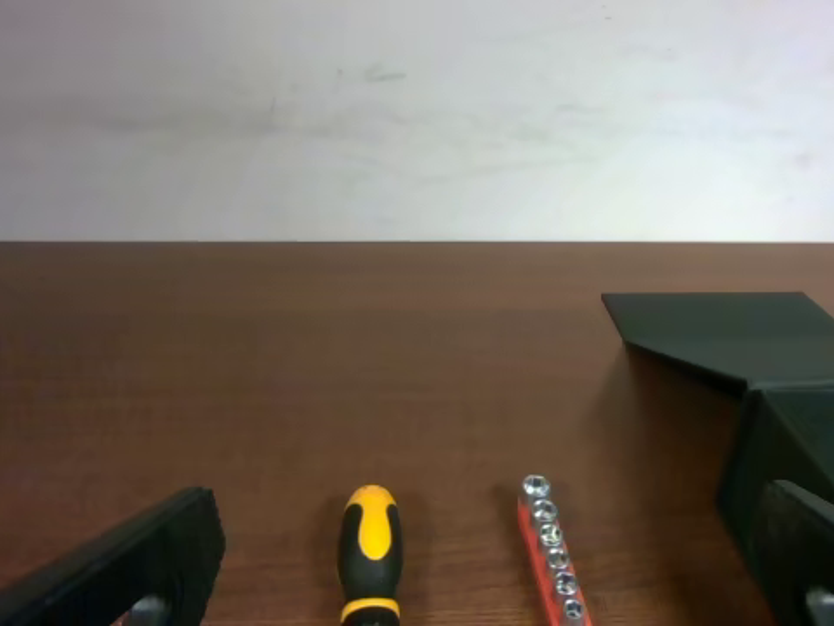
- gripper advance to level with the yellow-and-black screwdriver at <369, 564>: 10.6 cm
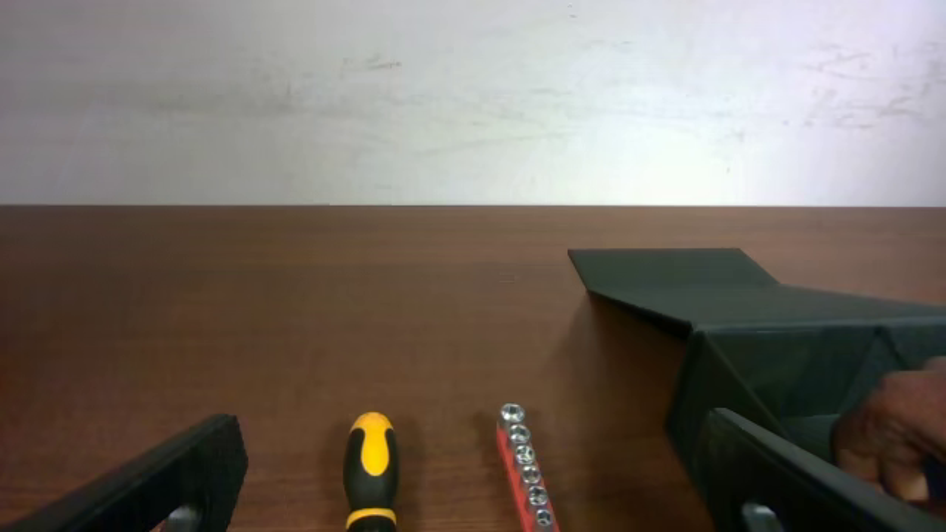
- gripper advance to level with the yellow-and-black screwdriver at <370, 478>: 10.6 cm
